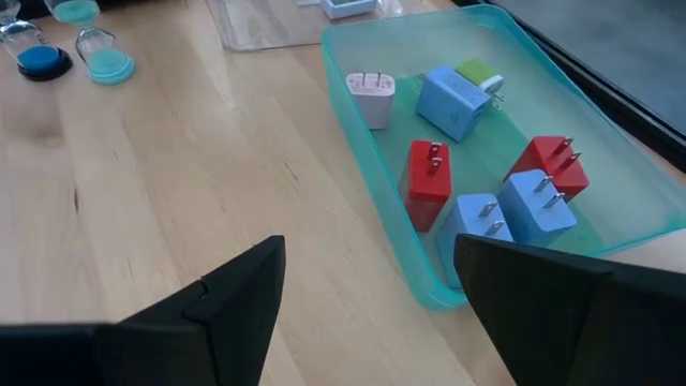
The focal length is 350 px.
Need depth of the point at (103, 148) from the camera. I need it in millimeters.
312
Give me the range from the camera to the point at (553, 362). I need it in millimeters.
66
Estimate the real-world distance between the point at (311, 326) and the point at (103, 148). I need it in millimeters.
246
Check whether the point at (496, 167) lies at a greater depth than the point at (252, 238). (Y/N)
Y
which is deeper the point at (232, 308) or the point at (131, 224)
point at (131, 224)
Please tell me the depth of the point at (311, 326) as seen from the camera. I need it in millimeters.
239
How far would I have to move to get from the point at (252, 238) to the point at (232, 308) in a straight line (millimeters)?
210
